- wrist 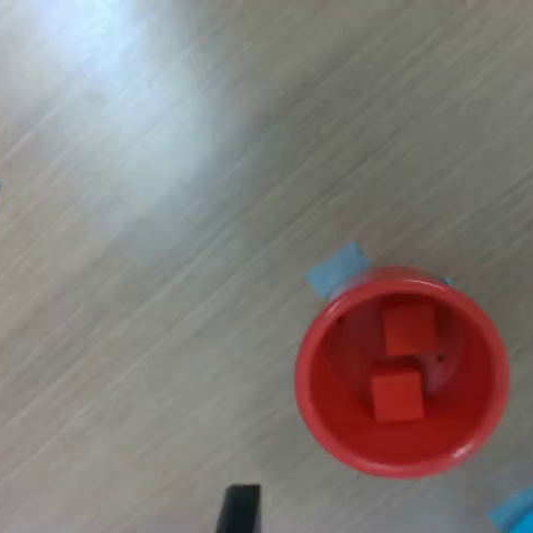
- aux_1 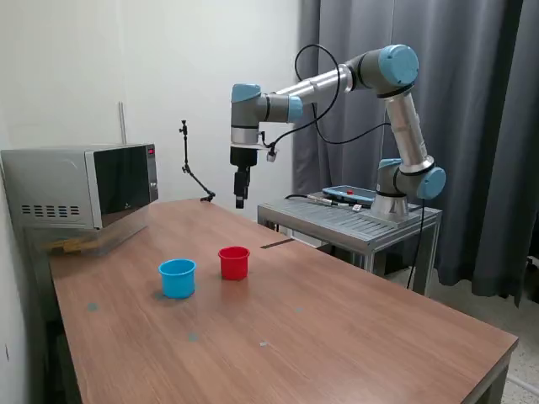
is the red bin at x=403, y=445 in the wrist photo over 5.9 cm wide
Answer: yes
